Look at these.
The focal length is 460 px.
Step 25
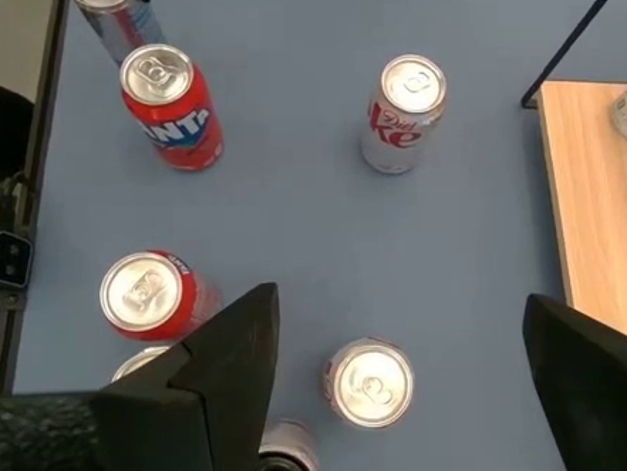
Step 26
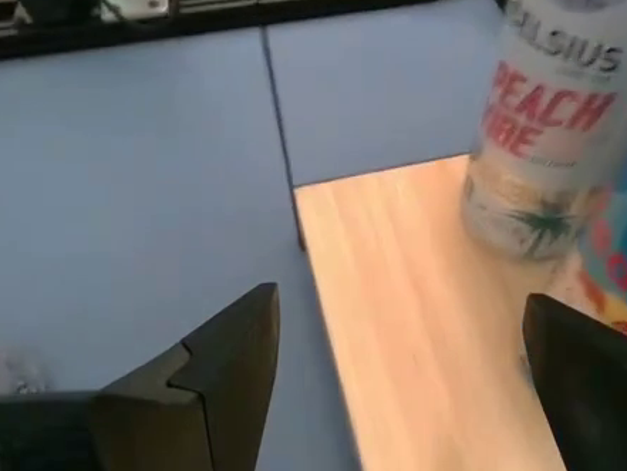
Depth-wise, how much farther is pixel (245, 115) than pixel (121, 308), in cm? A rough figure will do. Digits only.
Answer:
8
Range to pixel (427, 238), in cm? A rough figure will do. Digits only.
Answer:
20
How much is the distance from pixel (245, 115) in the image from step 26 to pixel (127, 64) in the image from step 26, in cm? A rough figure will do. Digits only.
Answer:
12
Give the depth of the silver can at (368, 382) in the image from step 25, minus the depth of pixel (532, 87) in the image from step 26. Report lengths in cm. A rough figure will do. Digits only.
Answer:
19
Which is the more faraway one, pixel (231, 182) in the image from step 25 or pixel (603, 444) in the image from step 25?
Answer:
pixel (231, 182) in the image from step 25
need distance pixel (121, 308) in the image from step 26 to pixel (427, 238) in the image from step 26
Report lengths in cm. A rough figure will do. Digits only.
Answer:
17
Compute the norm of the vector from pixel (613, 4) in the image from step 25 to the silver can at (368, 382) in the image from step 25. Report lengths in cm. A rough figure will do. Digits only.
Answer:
58
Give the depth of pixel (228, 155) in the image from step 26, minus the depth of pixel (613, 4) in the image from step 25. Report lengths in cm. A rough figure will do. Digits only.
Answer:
-24
